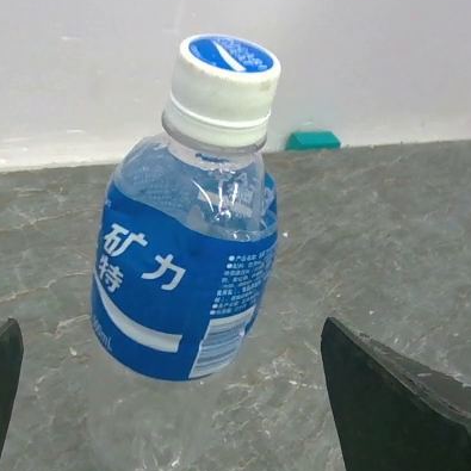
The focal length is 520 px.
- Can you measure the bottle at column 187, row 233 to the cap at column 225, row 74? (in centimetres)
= 4.6
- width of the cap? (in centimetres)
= 2.8
